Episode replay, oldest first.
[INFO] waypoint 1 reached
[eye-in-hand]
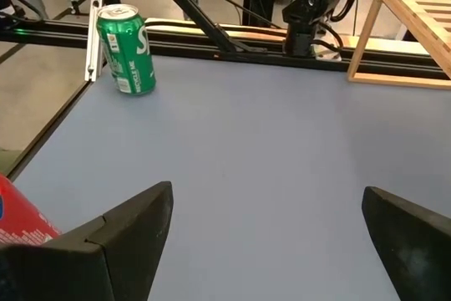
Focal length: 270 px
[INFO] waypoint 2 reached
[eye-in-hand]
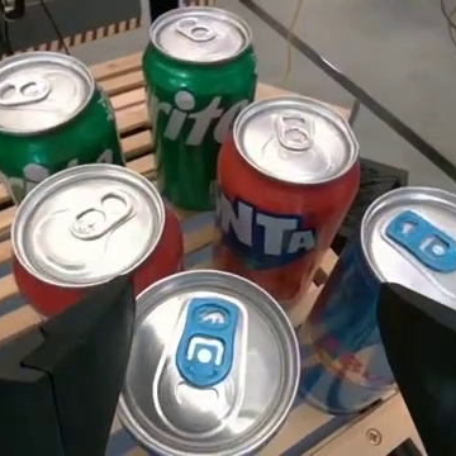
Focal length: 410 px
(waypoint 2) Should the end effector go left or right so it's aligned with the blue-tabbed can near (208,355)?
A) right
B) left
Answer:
B)
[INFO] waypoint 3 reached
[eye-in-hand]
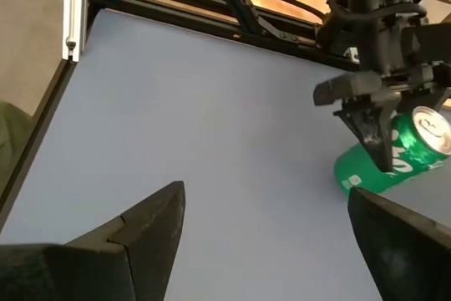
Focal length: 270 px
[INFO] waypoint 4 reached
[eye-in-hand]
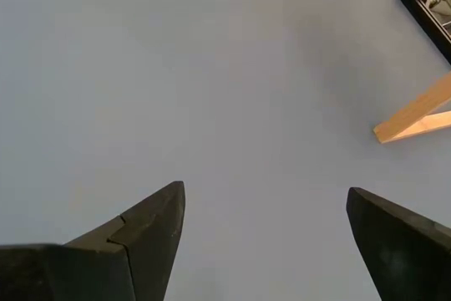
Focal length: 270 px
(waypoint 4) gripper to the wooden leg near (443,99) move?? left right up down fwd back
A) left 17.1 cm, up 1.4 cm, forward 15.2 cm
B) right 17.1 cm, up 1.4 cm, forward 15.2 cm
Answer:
B)
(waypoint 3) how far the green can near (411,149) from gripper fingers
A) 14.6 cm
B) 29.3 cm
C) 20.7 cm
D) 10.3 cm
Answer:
C)
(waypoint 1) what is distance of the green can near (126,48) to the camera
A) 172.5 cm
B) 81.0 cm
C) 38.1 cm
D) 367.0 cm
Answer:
C)
